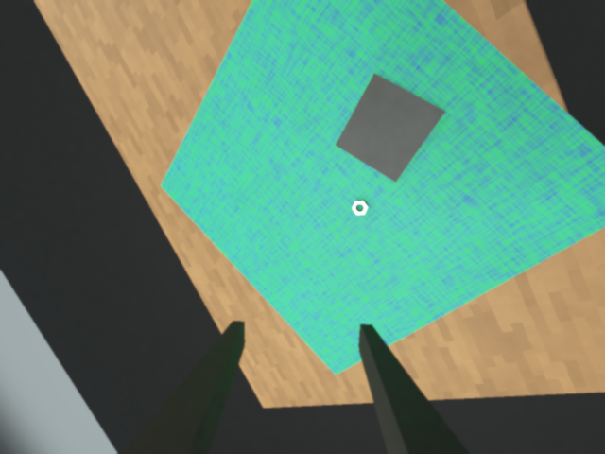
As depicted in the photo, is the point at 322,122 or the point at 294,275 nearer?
the point at 322,122

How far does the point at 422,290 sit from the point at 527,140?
190mm

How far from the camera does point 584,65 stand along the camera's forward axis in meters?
0.846

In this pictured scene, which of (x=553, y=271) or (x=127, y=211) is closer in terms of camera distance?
(x=553, y=271)

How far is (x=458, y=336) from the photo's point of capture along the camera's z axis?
13.12 inches

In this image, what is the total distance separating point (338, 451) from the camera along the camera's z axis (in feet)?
5.939

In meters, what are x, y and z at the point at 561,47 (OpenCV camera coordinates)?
(0.820, -0.568, 0.855)

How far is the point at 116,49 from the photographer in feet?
1.352

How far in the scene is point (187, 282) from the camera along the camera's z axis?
6.279ft

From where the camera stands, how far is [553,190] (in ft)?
0.839

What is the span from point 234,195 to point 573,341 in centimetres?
44.1

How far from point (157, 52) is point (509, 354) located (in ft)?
1.985

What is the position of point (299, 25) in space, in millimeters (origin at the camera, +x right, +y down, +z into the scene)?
(-4, -225, 301)

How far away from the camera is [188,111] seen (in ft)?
1.290

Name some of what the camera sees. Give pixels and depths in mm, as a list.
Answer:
- nut [358,211]: 330 mm
- tile [388,127]: 292 mm

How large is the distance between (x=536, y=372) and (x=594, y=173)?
0.740ft

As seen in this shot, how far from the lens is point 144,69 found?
1.322 feet

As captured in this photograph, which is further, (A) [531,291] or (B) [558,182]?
(A) [531,291]
